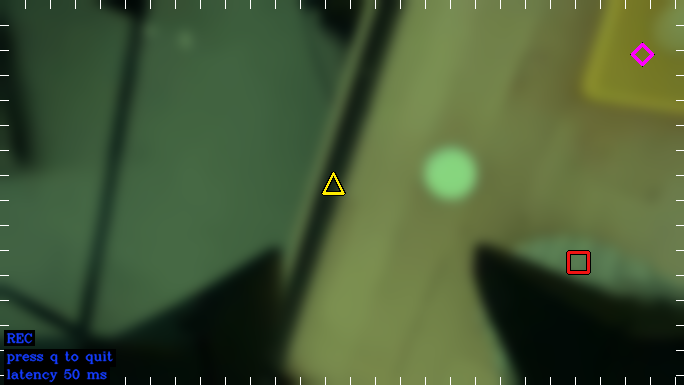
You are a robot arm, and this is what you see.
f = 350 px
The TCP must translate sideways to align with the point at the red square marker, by 14 centimeters right.
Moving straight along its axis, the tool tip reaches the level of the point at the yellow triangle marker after 22 centimeters.
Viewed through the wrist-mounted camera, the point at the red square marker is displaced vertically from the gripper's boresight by 6 centimeters down.
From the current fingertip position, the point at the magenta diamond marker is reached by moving 22 centimeters right, 7 centimeters up and 19 centimeters forward.
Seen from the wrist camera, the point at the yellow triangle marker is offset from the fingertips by 2 centimeters left.
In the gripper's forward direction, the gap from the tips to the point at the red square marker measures 9 centimeters.
